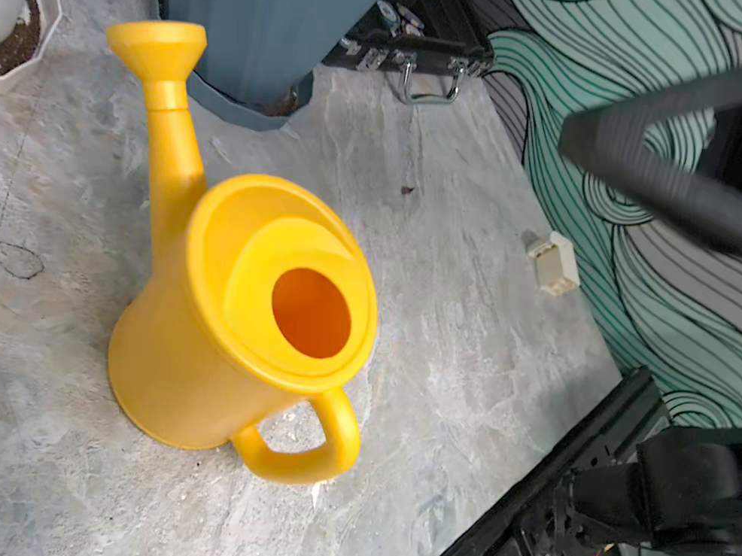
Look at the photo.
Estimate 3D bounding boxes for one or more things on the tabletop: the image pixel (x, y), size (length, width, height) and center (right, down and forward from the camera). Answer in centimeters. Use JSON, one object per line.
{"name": "yellow watering can", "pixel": [258, 301], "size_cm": [18.8, 7.9, 12.8], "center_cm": [-8.4, 1.5, 23.9]}

